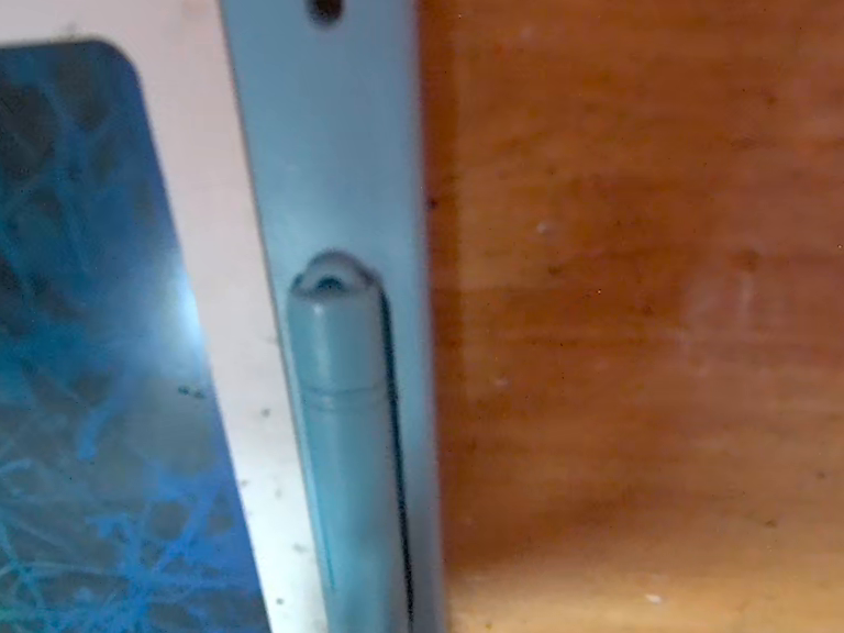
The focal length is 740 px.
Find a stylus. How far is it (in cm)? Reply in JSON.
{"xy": [346, 452], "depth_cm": 8.3}
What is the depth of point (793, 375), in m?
0.077
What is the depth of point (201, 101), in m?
0.068
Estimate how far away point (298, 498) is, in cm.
9.3
